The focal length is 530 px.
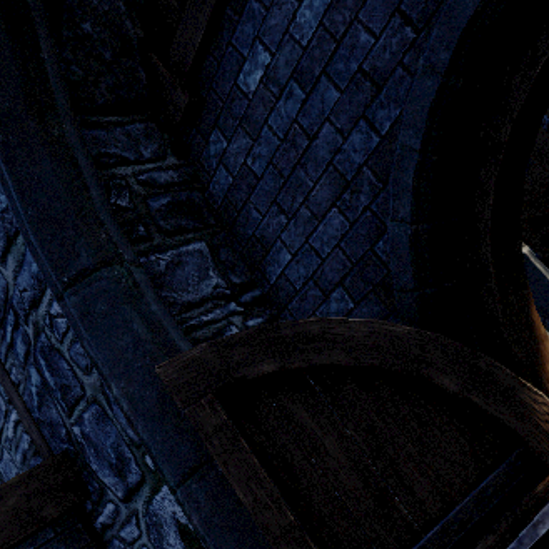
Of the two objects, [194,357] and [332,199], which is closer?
[194,357]

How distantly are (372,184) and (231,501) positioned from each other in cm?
174

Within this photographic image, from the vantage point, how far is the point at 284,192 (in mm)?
3320

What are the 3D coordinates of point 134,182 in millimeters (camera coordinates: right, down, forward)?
(-883, -599, 3570)

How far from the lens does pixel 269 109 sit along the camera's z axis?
321 cm

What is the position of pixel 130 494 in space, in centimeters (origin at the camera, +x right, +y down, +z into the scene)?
(-95, 150, 384)

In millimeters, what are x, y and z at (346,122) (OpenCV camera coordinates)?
(399, -822, 2834)

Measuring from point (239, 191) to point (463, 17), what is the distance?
6.40 ft

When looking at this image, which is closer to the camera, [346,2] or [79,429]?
[346,2]

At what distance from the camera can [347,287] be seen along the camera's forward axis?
3170 mm

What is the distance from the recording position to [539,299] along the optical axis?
16.9ft

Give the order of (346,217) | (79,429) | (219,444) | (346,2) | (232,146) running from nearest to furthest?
(219,444) < (346,2) < (346,217) < (232,146) < (79,429)

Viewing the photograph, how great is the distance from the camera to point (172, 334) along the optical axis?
2994 millimetres

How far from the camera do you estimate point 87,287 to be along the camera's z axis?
299cm

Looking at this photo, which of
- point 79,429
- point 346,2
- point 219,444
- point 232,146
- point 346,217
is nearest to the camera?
point 219,444

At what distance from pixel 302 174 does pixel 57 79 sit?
1515mm

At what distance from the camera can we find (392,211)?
246 cm

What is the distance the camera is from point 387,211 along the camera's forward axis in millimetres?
2804

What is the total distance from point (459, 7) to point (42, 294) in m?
3.22

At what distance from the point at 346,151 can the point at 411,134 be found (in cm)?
65

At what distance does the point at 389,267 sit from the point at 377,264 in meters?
0.08

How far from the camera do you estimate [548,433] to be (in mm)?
2231

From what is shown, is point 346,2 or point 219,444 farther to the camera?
point 346,2
